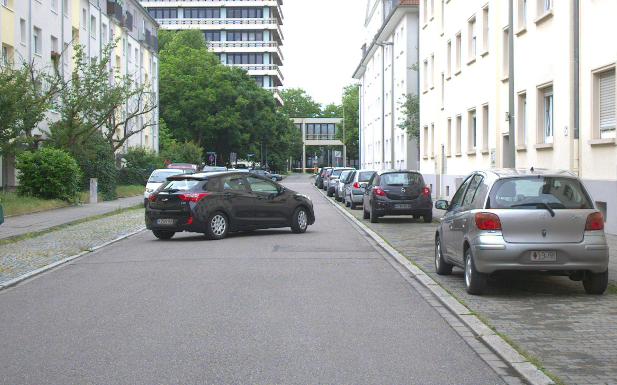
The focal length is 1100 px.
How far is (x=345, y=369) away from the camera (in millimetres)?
8371

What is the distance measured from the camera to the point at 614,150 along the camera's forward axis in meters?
21.8

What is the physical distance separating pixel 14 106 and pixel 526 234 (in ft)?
86.9

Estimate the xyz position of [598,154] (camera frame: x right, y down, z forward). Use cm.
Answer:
(610, -70, 2297)

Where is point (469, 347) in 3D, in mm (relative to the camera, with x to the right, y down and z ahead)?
(1406, 1364, 9520)

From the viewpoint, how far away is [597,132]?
75.6 ft

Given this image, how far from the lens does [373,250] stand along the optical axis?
65.5 ft

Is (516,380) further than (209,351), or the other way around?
(209,351)

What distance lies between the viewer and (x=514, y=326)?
10691 mm

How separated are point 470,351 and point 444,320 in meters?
1.93

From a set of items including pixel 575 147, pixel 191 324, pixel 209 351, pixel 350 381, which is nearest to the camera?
pixel 350 381

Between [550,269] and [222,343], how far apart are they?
4752 mm

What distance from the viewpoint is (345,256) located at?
18.4m

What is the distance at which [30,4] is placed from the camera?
52875 millimetres

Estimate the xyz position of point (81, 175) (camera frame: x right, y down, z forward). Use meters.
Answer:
(-8.08, -0.48, 39.47)

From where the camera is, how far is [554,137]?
88.3ft

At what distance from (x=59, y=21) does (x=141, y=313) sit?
5017 cm

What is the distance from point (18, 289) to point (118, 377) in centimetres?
692

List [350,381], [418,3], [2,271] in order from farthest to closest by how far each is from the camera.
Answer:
[418,3] → [2,271] → [350,381]

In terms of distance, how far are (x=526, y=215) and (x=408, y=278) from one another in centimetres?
283

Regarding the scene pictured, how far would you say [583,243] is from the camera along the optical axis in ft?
41.6

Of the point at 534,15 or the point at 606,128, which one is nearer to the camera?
the point at 606,128

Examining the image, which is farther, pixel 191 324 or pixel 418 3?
pixel 418 3
